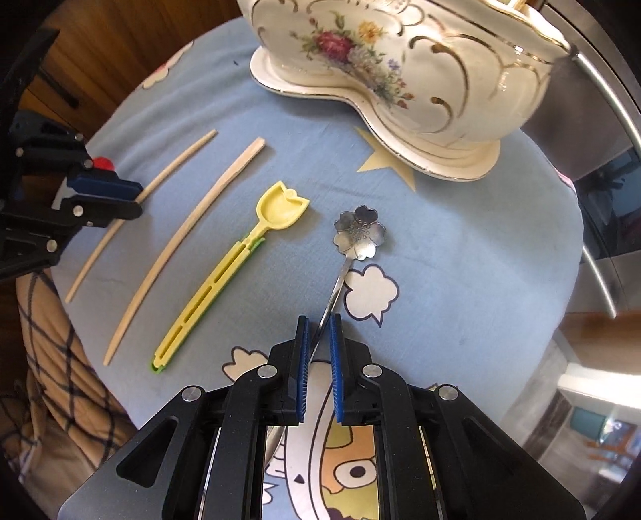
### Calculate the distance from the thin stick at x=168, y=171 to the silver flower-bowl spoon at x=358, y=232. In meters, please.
0.135

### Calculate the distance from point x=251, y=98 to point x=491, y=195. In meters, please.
0.185

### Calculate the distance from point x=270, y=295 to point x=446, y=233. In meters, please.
0.108

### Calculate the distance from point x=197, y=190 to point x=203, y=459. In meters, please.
0.143

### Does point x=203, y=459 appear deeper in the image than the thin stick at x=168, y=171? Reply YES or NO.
NO

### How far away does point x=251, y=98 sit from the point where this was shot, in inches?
5.7

